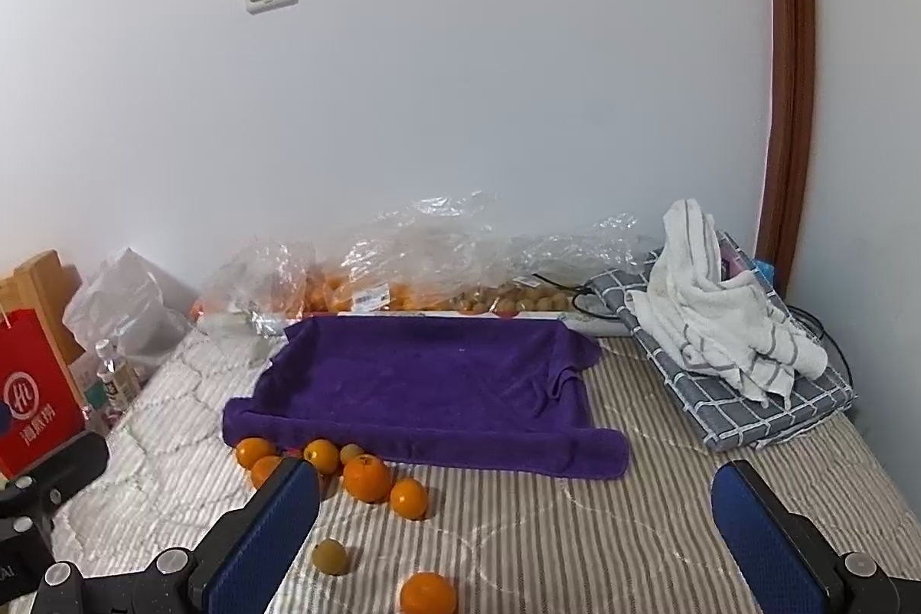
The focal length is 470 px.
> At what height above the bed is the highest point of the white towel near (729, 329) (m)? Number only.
0.157
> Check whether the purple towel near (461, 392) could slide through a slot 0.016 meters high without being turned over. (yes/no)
no
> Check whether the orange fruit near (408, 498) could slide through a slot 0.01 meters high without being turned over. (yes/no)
no
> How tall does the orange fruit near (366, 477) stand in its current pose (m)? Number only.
0.033
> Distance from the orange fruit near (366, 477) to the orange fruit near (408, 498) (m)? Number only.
0.041
